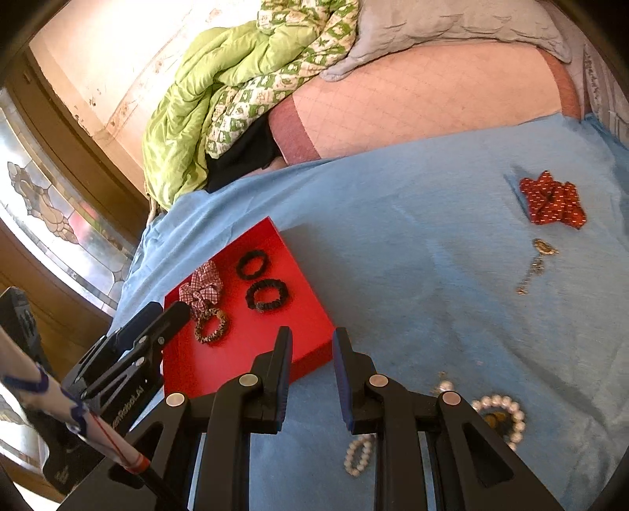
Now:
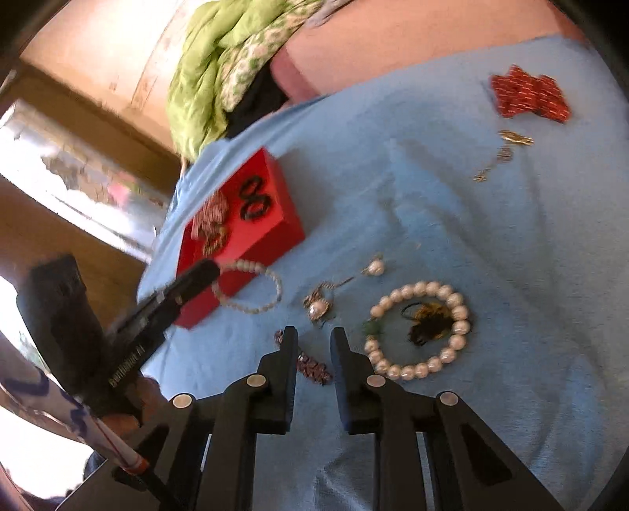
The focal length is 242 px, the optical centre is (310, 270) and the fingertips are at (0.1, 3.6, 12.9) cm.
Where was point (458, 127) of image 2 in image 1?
[497, 231]
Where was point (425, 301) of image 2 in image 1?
[492, 412]
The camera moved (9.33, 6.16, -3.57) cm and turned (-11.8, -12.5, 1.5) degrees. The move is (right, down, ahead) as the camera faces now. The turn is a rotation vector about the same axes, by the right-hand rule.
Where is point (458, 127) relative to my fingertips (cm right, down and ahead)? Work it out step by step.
In image 1: (497, 231)
Lens distortion: too large to triangulate
Depth by eye ≈ 17.9 cm
Right of the camera ≈ 15.2 cm
Down from the camera ≈ -14.6 cm
Offset = (right, down, depth) - fingertips = (15.2, -14.6, 17.9) - (0.1, 3.6, 12.9) = (15.1, -18.2, 5.0) cm
Would closing now pinch that exact spot? no
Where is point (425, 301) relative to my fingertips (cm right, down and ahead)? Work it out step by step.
In image 1: (492, 412)
Lens distortion: too large to triangulate
Depth by eye ≈ 14.5 cm
Right of the camera ≈ 7.6 cm
Down from the camera ≈ 2.0 cm
Offset = (right, down, depth) - fingertips = (7.6, 2.0, 14.5) - (0.1, 3.6, 12.9) = (7.5, -1.6, 1.6) cm
Would closing now pinch that exact spot? no
